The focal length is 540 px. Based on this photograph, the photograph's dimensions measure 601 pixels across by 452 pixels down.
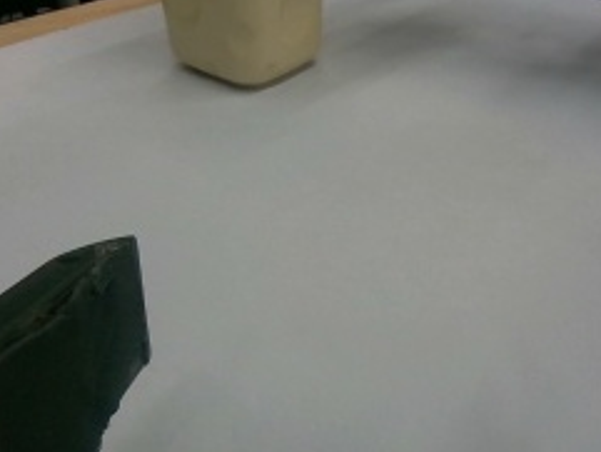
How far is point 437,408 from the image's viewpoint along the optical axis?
176mm

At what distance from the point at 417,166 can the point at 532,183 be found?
0.061 metres

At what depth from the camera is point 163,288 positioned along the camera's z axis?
221 millimetres

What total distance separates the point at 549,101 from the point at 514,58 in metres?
0.069

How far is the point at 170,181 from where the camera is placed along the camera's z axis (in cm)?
27.9

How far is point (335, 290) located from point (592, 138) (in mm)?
204

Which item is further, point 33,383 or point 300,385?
point 300,385

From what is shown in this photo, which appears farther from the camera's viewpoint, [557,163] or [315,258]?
[557,163]

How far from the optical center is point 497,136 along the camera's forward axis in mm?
313

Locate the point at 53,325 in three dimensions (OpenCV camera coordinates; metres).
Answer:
(-0.030, 0.012, 0.070)

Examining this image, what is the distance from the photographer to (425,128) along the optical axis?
320 millimetres

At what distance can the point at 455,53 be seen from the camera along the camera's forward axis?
1.343 feet

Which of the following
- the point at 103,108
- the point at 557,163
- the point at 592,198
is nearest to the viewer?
the point at 592,198

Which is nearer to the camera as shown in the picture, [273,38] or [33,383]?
[33,383]

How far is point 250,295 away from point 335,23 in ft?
1.024

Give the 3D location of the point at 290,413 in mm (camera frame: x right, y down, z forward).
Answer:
(-3, 61, 176)

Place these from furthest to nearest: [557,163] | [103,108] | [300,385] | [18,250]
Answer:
[103,108], [557,163], [18,250], [300,385]

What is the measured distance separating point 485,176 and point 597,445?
0.502 feet

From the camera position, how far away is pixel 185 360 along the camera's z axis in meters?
0.194

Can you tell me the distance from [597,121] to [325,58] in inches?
7.57

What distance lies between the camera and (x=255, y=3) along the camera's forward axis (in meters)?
0.317

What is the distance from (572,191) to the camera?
0.271 meters

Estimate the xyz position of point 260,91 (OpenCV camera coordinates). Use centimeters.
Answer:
(-2.5, -8.7, 35.6)
